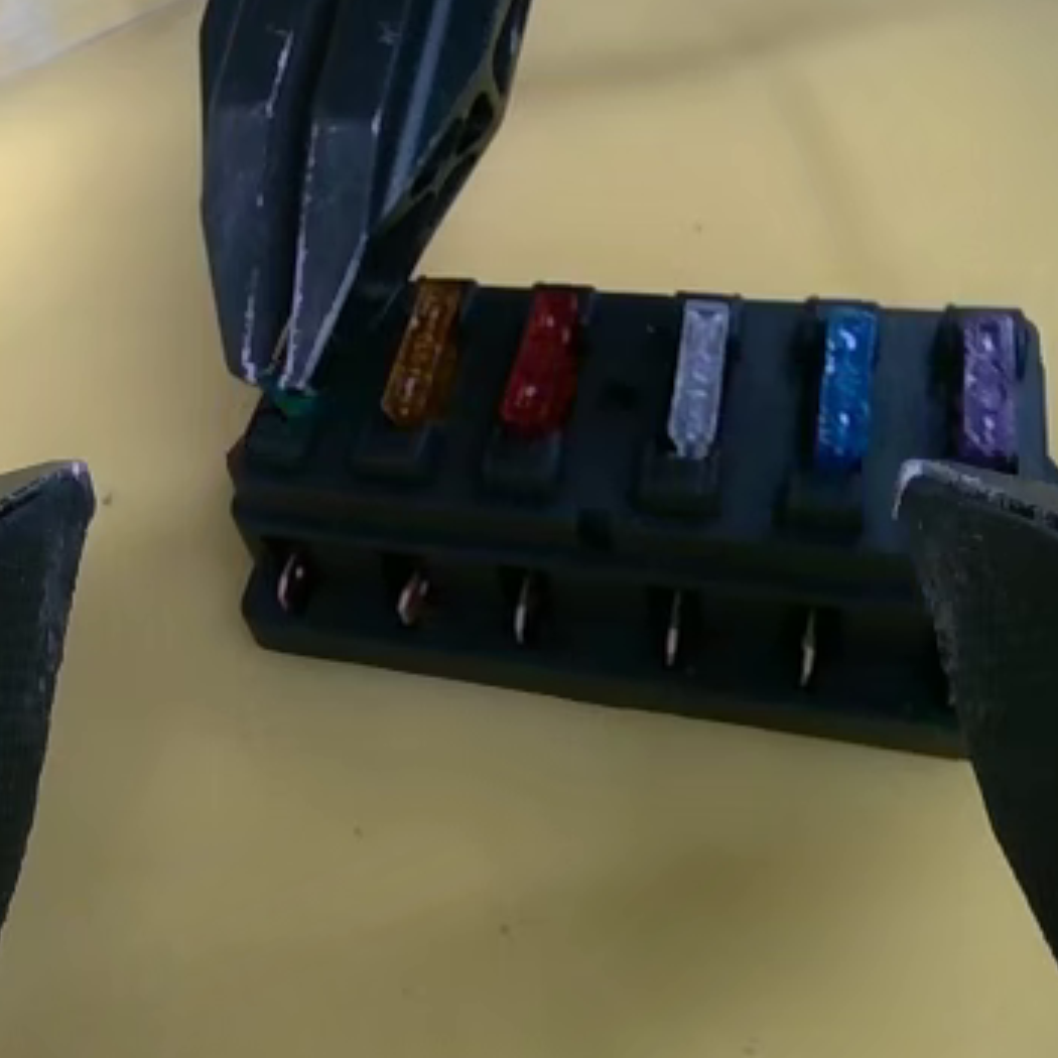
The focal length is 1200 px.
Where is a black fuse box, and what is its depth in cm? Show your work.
Pixel: (575, 560)
Edges: (590, 700), (610, 293)
Apparent size = √((610 − 590)² + (700 − 293)²) = 407 px
Actual size ≈ 4.8 cm
Depth = focal length × actual size ÷ apparent size = 1200 × 4.8 ÷ 407 = 14.2 cm
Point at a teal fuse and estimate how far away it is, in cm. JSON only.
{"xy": [850, 324], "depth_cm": 13.3}
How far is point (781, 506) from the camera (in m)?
0.124
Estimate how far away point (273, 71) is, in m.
0.132
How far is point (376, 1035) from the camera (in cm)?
12.7
